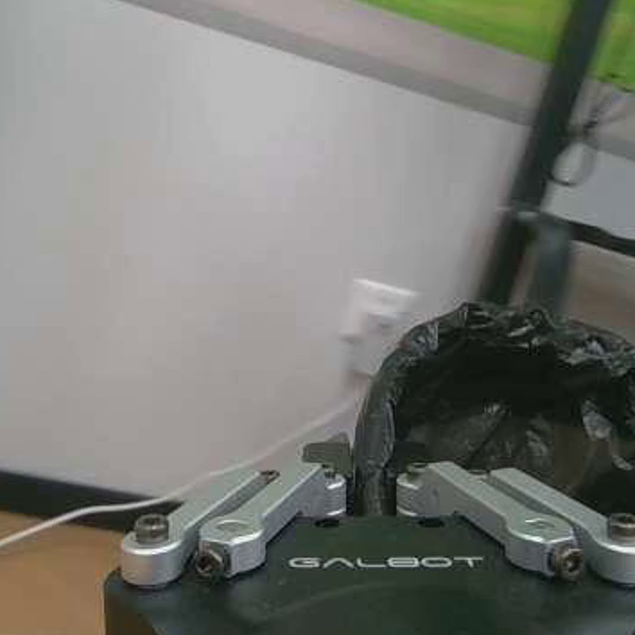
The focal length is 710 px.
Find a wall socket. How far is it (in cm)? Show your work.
Position in the image: (379, 314)
Endpoints: (363, 374), (385, 285)
Span in the image = sqrt((385 - 363)**2 + (374 - 285)**2) = 92 px
Actual span ~ 12.5 cm
Distance = focal length * actual span / span in the image = 710 * 12.5 / 92 = 96.5 cm
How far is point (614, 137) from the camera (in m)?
0.973
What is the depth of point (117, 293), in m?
0.920
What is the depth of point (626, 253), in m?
0.717
